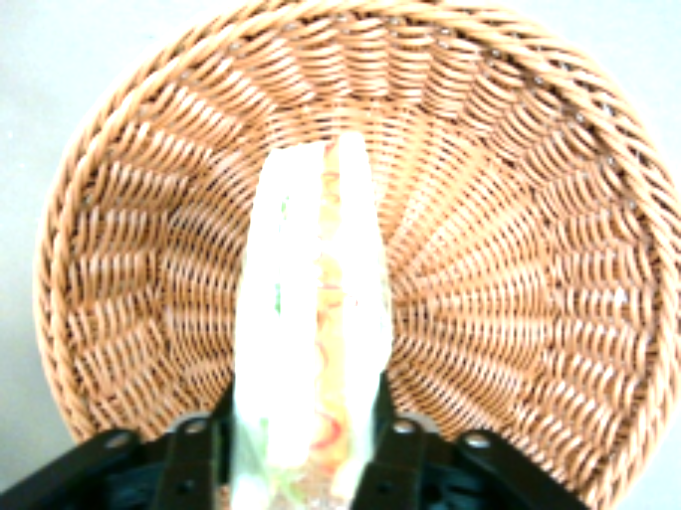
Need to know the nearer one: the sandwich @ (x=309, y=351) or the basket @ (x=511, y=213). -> The sandwich sits closer.
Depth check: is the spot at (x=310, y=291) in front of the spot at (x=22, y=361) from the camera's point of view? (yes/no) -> Yes
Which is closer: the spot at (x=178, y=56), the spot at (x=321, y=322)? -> It's the spot at (x=321, y=322).
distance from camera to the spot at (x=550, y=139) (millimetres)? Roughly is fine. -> About 183 millimetres.
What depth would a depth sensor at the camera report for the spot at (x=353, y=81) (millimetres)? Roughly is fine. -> The depth is 196 millimetres.
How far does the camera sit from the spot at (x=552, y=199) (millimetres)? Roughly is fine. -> Roughly 203 millimetres.
